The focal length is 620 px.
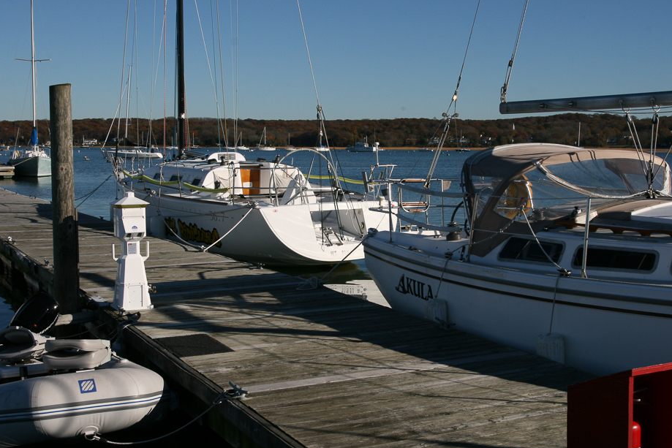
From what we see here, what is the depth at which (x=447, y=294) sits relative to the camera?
6.80 m

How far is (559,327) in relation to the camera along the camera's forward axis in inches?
220

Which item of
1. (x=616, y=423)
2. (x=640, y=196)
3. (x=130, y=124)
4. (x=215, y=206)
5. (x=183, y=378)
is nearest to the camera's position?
(x=616, y=423)

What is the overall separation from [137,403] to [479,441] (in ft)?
9.28

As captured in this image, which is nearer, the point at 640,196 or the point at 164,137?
the point at 640,196

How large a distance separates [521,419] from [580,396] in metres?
1.54

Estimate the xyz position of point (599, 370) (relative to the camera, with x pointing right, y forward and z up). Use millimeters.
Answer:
(2247, 5306, -1248)

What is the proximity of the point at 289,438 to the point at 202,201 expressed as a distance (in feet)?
33.0

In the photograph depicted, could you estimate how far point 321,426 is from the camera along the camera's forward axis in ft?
14.0

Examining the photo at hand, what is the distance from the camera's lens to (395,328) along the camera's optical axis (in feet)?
21.8

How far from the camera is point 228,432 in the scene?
16.3ft

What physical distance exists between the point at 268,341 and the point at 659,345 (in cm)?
348

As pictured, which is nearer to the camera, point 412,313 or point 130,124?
point 412,313

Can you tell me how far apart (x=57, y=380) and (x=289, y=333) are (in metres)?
2.28

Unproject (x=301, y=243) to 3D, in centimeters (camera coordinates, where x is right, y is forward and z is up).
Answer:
(-68, 1236, -38)

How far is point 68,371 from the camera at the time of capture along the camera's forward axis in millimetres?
5520

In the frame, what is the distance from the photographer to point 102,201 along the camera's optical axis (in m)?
33.6

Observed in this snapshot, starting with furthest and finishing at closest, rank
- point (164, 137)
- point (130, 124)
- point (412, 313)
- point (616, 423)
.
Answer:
point (130, 124) > point (164, 137) > point (412, 313) > point (616, 423)

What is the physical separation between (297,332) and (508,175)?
9.12 feet

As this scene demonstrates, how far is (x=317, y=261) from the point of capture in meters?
12.6

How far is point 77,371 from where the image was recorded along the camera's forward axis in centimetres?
545

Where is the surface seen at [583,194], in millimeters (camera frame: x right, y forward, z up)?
(2567, 6422, 303)

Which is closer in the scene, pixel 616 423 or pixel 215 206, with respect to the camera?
pixel 616 423
